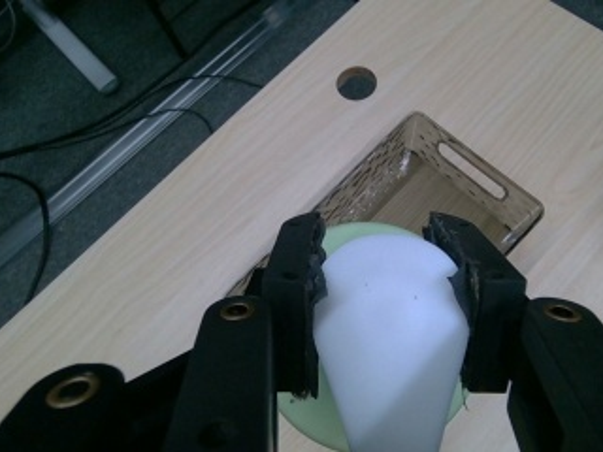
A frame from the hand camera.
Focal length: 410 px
Quick one: depth of the white cap at (x=392, y=326), in inches?
3.1 inches
Compute the depth of the point at (x=242, y=130) in camera coordinates. Report lengths in inches.
20.2 inches
What distance is the point at (x=208, y=106) from the camera at, in inches?
54.5 inches
which one is more distant the point at (x=253, y=87) or the point at (x=539, y=339)
the point at (x=253, y=87)
Depth-wise, the point at (x=242, y=112) or the point at (x=172, y=21): which comes first?
the point at (x=242, y=112)
depth of the point at (x=460, y=87)
Report lengths in inches.
18.8 inches
